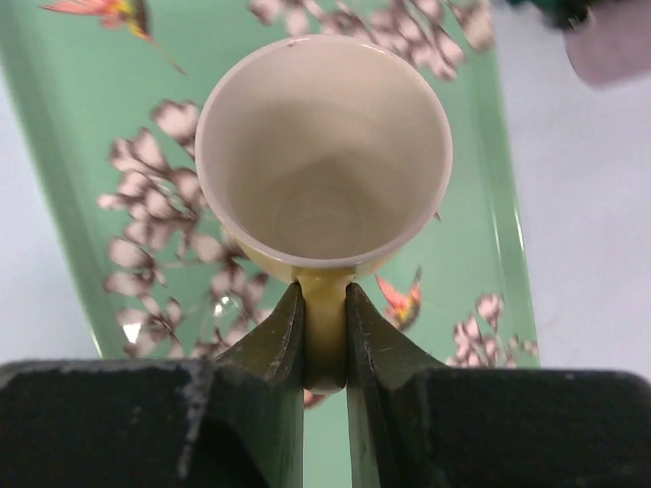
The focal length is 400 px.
<question>Which has the larger distance to the camera, the spot at pixel (x=163, y=333) or the spot at pixel (x=457, y=109)?
a) the spot at pixel (x=457, y=109) b) the spot at pixel (x=163, y=333)</question>
<answer>a) the spot at pixel (x=457, y=109)</answer>
<question>Which of these is closer to the viewer: the spot at pixel (x=607, y=202) or the spot at pixel (x=225, y=40)?
a) the spot at pixel (x=607, y=202) b) the spot at pixel (x=225, y=40)</question>
<answer>b) the spot at pixel (x=225, y=40)</answer>
<question>Report the depth value at the spot at pixel (x=39, y=238).
a) 35 cm b) 22 cm</question>
<answer>b) 22 cm</answer>
<question>Need depth of the spot at pixel (x=25, y=269) from the camera.
a) 34 cm b) 22 cm</question>
<answer>b) 22 cm</answer>
<question>Check: the spot at pixel (x=617, y=342) nearer than 20 cm to camera?
a) Yes b) No</question>
<answer>b) No</answer>
<question>how far apart the spot at pixel (x=39, y=238) and the spot at pixel (x=25, y=269)
(in centimetres) No need to be exact.</question>
<answer>2 cm</answer>
